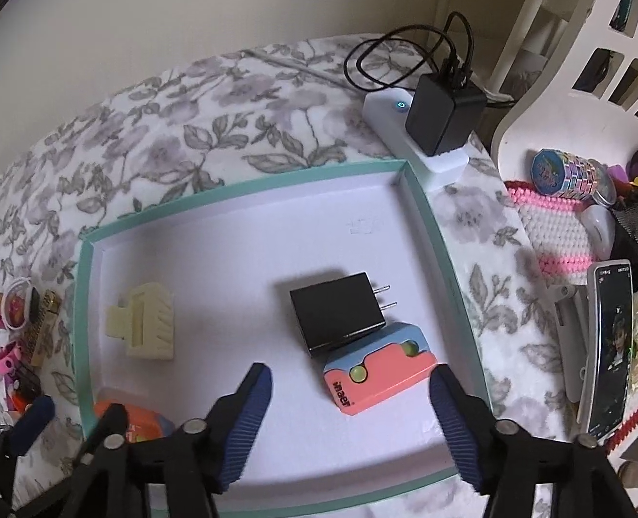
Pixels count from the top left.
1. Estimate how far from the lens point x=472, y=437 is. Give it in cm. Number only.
6.1
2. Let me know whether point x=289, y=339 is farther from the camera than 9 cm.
Yes.
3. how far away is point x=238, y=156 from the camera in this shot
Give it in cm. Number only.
26.5
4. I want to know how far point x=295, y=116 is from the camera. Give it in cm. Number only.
28.5
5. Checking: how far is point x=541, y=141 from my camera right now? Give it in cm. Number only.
25.1
